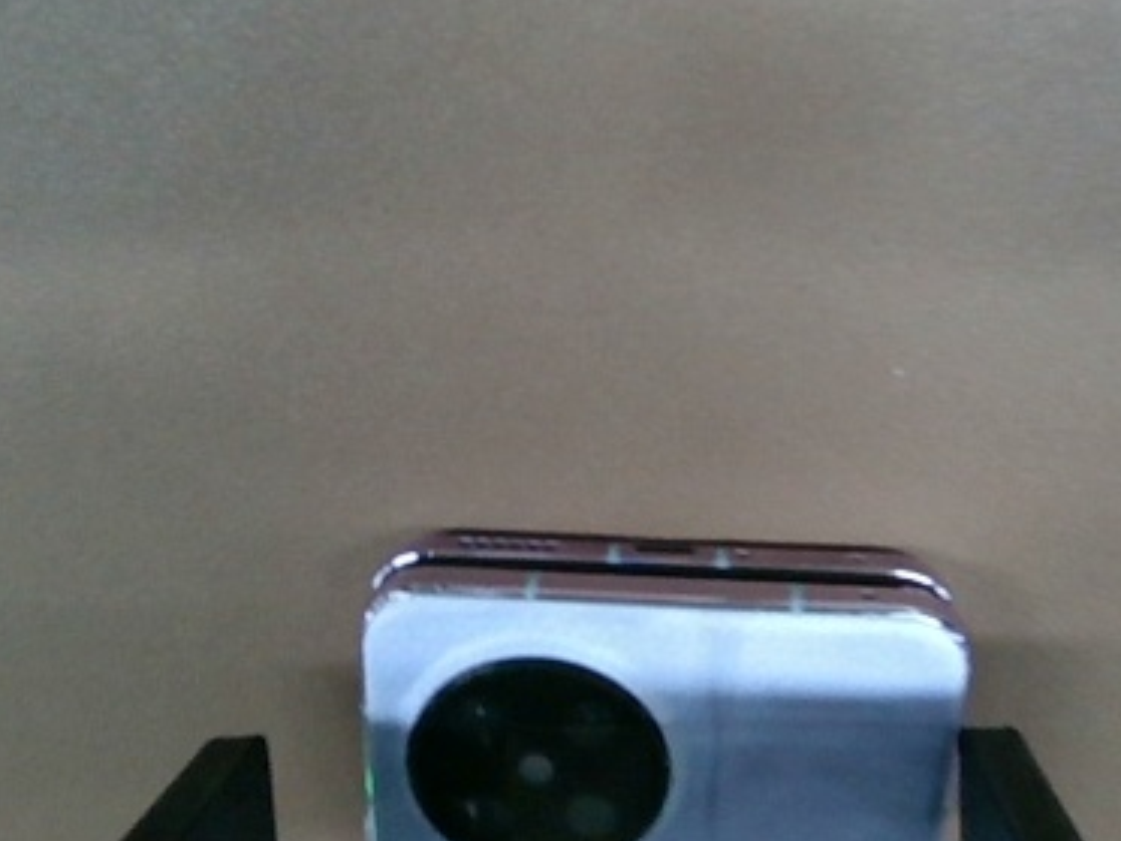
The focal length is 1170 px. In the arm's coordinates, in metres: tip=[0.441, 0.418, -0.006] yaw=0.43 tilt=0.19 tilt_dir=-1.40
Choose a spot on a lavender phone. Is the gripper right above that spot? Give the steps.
Lavender phone: pixel (718, 776)
Spot straight below the gripper: (617, 751)
Gap right in the image ≈ 0.014 m
Gap up in the image ≈ 0.011 m (as if seen from straight overhead; perspective puts the point's pixel below the landing spot)
Image right, in the arm's axes = (cos(yaw), sin(yaw)) = (cos(0.43), sin(0.43)) = (0.909, 0.417)
Image up, in the arm's axes = (-sin(yaw), cos(yaw)) = (-0.417, 0.909)
Move = gap right × image right + gap up × image up = 0.014 × (0.909, 0.417) + 0.011 × (-0.417, 0.909) = (0.008, 0.016) m
New position = tip + move = (0.441, 0.418) + (0.008, 0.016) = (0.449, 0.434) m
Length of the move = √(0.008² + 0.016²) = 0.018 m
Lined up (within 0.02 m)? 0.018 < 0.02, so yes
